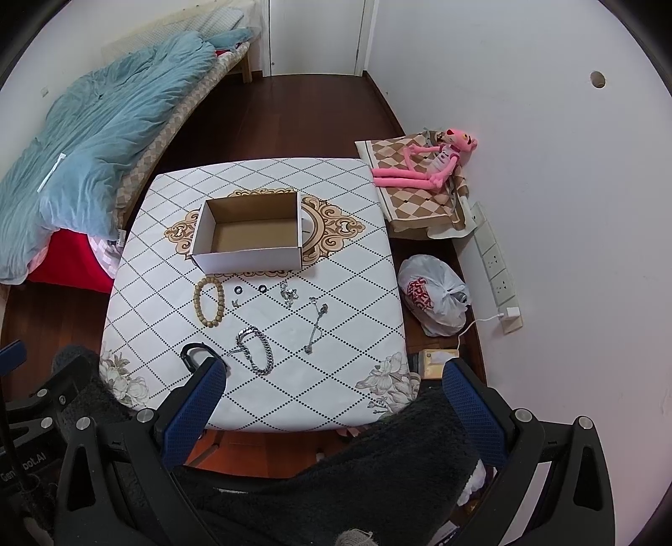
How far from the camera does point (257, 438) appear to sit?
687mm

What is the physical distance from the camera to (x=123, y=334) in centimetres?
36.2

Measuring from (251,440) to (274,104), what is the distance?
201.0cm

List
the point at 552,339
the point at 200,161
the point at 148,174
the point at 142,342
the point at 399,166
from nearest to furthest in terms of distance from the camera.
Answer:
the point at 142,342
the point at 552,339
the point at 148,174
the point at 399,166
the point at 200,161

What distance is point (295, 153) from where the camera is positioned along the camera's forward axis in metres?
1.263

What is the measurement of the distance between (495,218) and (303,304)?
2.170ft

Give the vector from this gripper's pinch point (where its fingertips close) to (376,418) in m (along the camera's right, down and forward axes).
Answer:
(0.063, 0.163, 0.223)

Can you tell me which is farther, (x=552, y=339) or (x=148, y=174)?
(x=148, y=174)

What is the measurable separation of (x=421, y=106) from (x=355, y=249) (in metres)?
1.082

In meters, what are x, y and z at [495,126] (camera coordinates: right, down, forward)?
(0.505, -0.500, 0.580)

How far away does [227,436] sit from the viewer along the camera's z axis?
67.7cm

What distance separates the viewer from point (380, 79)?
153.6 cm

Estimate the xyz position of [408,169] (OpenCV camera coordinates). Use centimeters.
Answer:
(29.3, -45.6, 91.6)

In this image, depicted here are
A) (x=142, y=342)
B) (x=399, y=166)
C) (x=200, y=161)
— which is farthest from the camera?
(x=200, y=161)

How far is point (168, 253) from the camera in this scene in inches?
17.37

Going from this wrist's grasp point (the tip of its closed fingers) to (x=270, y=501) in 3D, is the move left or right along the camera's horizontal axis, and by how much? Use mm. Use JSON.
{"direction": "left", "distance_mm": 84}

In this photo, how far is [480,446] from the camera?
68 mm

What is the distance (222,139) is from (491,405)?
1.717 meters

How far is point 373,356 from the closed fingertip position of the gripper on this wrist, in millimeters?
280

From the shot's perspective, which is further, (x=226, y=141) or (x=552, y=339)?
(x=226, y=141)

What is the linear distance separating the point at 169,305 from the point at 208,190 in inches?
11.06

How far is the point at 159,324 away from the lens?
381 mm

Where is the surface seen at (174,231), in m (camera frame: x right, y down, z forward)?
(-0.337, -0.115, 0.466)

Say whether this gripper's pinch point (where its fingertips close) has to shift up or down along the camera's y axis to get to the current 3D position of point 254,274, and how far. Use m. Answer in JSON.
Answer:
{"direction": "up", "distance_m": 0.056}

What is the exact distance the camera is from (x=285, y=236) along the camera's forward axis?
0.473 m

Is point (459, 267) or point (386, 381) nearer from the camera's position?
point (386, 381)

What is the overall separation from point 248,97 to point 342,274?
1985mm
